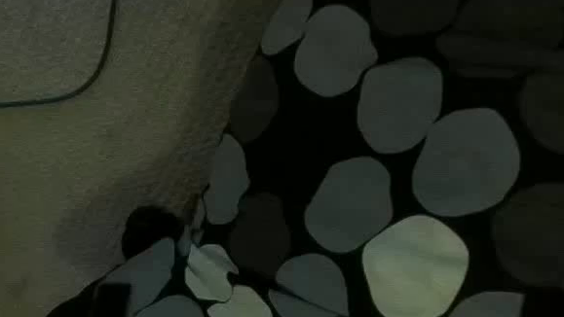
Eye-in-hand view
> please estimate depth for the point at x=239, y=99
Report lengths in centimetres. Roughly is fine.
Roughly 69 centimetres.
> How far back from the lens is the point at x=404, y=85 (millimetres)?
The camera is 570 millimetres from the point at x=404, y=85.
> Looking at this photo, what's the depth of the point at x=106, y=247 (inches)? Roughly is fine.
The point at x=106, y=247 sits about 49 inches away.
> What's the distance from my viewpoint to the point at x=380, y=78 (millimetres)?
Around 584 millimetres.
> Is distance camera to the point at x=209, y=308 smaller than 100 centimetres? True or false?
True.
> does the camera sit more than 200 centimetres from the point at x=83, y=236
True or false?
False.
